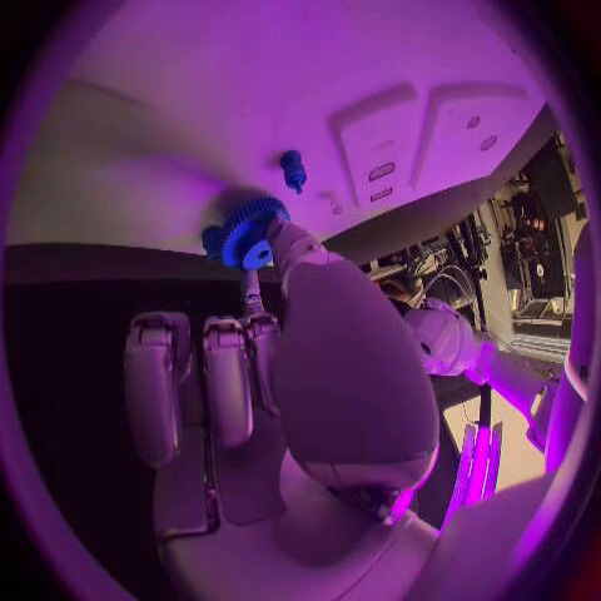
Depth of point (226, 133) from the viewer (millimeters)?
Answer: 64
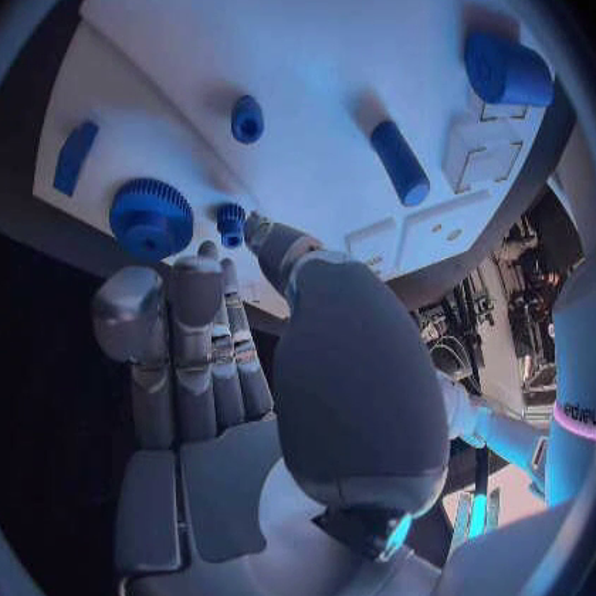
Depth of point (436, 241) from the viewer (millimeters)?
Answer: 217
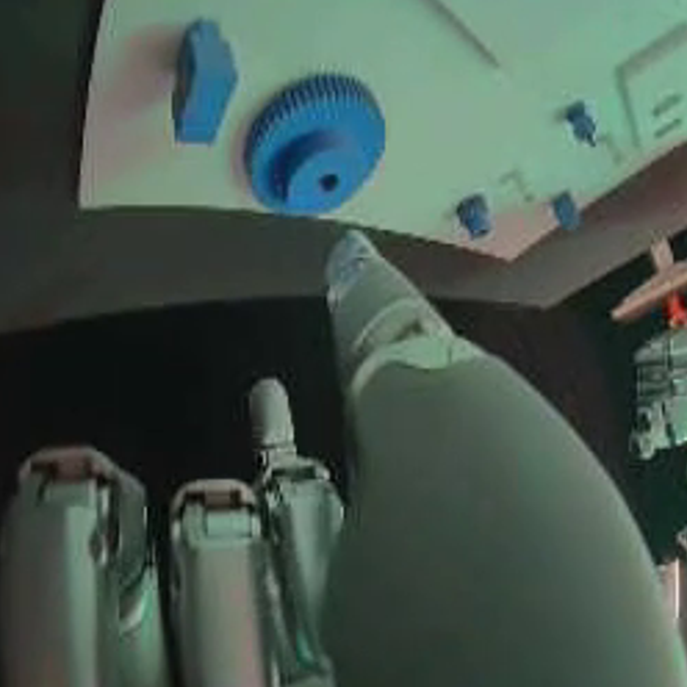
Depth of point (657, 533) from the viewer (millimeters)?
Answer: 1933
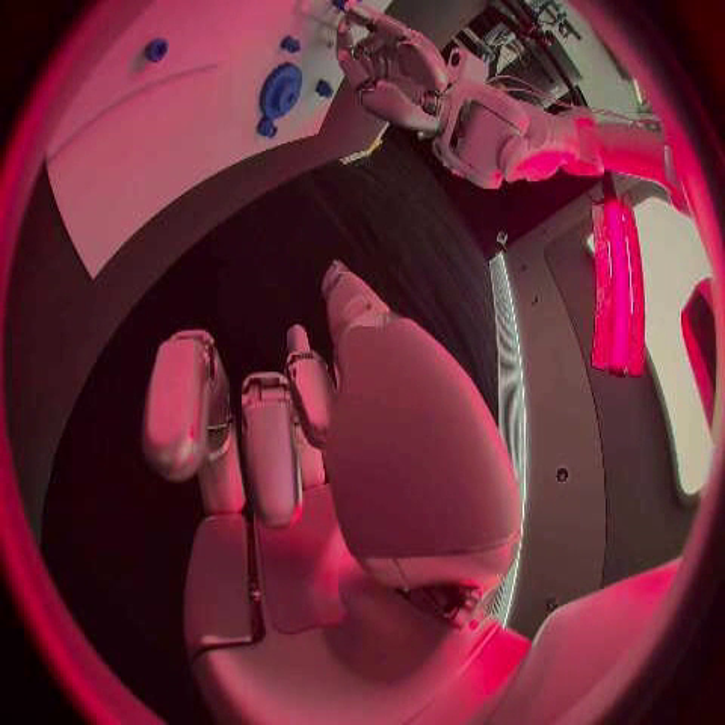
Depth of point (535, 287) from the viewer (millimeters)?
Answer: 1578
